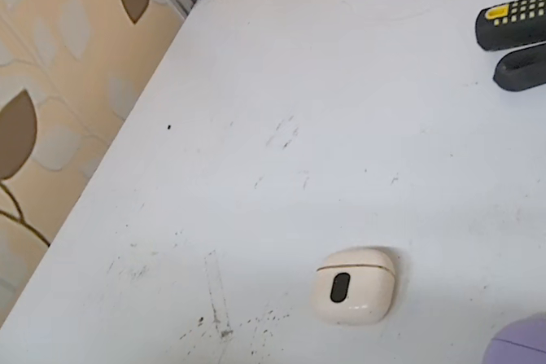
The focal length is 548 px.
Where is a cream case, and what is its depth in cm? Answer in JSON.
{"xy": [355, 286], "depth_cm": 32.7}
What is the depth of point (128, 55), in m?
0.800
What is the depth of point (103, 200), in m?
0.633
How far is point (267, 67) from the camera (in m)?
0.576
